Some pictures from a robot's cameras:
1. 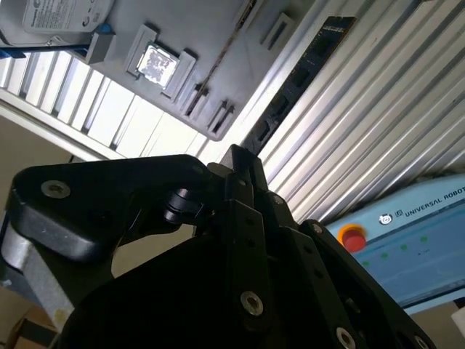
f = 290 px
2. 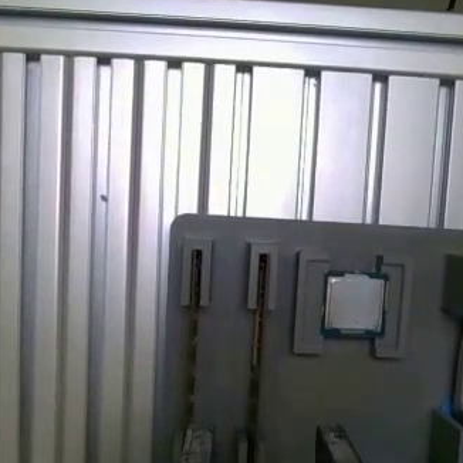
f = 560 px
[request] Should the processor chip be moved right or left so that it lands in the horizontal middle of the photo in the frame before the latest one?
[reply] right
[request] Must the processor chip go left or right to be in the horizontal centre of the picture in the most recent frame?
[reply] left
